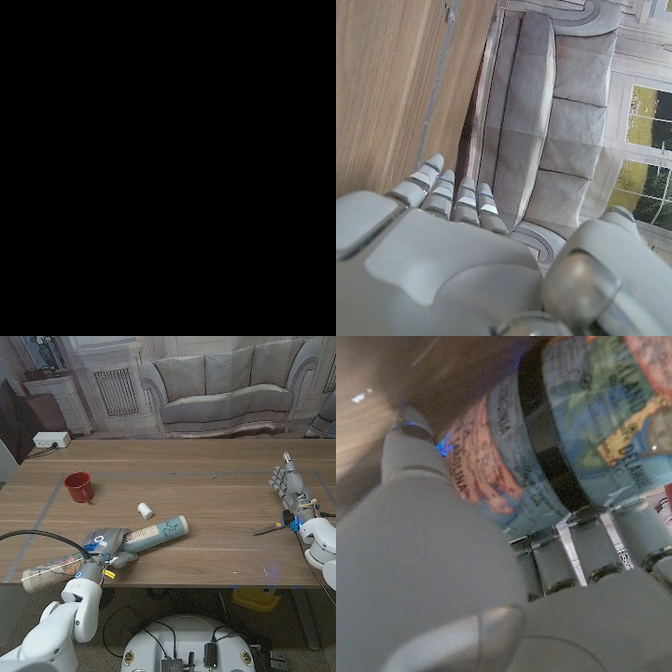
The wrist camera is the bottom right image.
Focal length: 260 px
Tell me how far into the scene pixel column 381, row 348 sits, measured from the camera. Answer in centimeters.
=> 9.2 centimeters
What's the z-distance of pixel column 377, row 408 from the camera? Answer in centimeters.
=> 12.0 centimeters
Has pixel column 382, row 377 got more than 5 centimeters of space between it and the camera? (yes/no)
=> Yes
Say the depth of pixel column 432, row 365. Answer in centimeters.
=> 10.3 centimeters
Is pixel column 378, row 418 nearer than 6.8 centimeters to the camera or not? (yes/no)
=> No
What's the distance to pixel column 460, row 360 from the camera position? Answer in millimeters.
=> 103 millimeters
